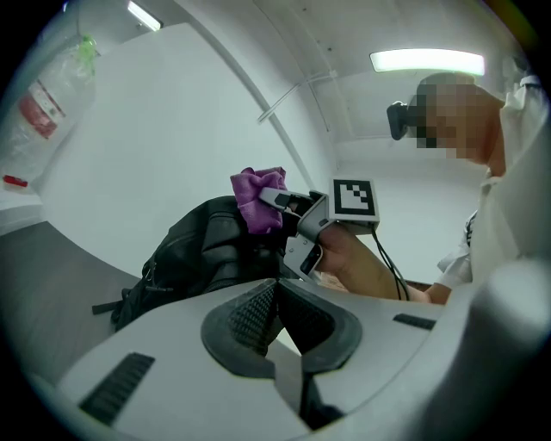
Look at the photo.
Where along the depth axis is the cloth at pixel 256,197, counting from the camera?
Roughly 23.8cm
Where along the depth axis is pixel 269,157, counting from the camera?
Roughly 100.4cm
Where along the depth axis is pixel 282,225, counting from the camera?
Roughly 22.8cm
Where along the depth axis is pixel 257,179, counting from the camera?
Roughly 23.9cm
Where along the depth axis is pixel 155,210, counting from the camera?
Roughly 49.2cm
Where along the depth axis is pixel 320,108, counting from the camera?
Roughly 148.7cm
